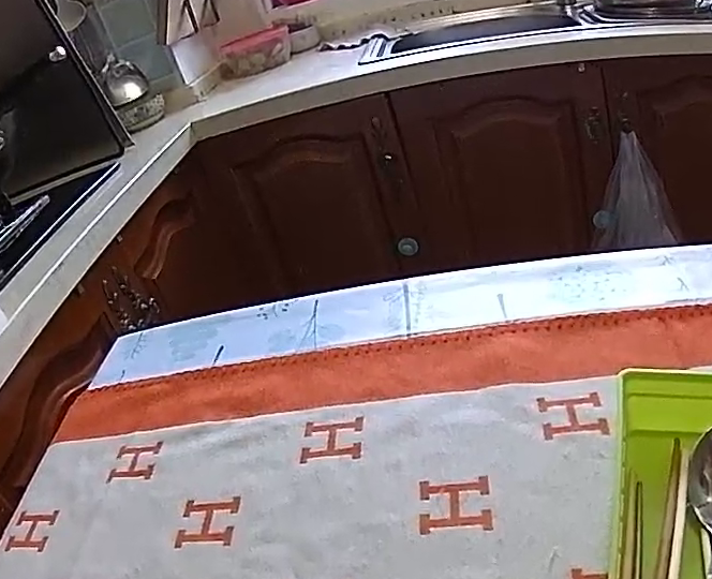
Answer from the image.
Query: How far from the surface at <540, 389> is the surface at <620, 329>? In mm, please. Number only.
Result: 96
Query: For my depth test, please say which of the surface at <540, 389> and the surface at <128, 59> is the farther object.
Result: surface at <128, 59>
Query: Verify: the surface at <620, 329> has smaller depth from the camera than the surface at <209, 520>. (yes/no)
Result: No
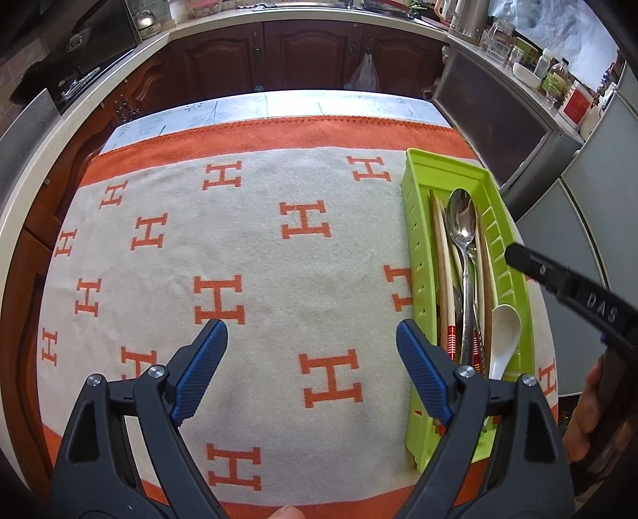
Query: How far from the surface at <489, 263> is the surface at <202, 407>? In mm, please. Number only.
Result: 313
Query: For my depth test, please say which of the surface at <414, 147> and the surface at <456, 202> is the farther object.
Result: surface at <414, 147>
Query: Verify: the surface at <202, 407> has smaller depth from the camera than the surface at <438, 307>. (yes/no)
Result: Yes
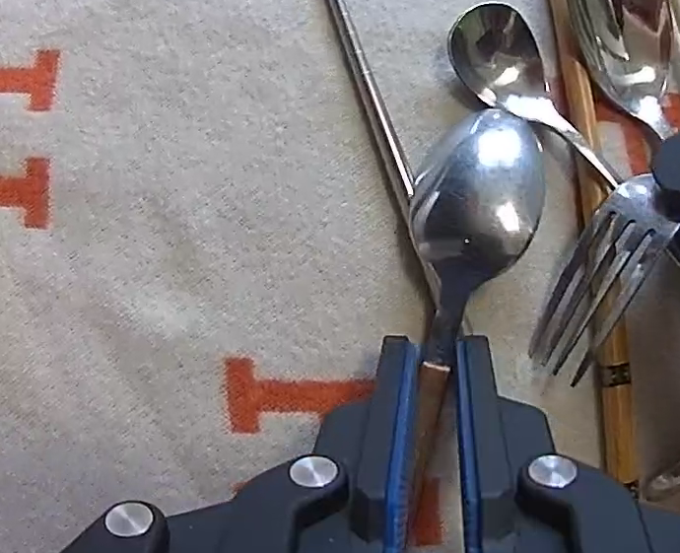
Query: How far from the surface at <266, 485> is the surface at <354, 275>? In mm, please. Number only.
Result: 63
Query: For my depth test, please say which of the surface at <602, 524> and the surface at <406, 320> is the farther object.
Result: surface at <406, 320>
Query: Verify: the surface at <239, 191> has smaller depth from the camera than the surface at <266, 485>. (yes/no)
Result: No
